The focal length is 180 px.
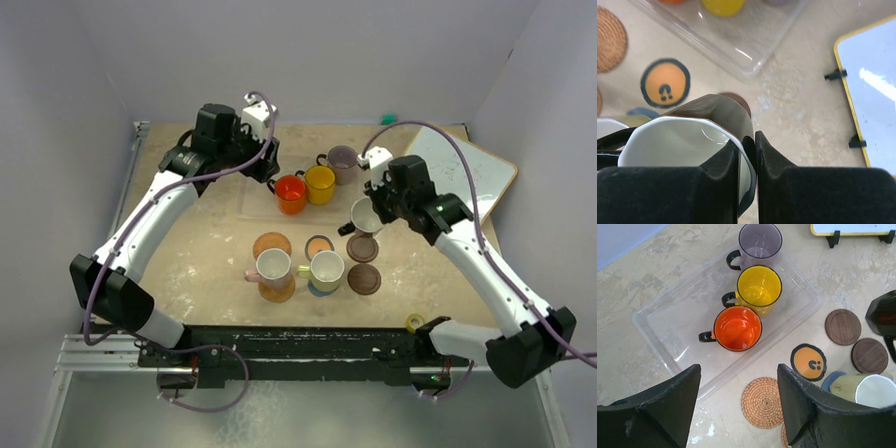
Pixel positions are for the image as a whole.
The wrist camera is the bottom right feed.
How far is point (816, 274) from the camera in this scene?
1.505 ft

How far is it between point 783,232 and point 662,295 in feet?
1.136

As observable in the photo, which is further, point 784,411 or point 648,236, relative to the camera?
point 648,236

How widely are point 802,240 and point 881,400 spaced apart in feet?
1.347

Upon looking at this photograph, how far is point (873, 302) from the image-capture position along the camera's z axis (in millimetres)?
295

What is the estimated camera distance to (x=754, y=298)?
431mm

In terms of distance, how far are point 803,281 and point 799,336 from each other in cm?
14.1

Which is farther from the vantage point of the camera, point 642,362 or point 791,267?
point 791,267

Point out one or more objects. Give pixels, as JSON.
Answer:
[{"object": "clear plastic tray", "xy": [657, 317]}]

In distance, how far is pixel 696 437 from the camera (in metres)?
0.380

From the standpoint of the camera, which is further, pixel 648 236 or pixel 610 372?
pixel 648 236

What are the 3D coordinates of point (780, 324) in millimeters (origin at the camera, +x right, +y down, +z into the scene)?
(76, -32, 432)

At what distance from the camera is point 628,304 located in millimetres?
418

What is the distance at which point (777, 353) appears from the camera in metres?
0.420

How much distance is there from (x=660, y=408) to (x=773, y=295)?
0.349 m

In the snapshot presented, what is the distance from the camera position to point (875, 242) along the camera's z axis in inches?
19.06

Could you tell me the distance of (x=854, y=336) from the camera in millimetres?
432

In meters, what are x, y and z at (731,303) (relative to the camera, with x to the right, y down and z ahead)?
(-0.036, -0.074, 0.389)
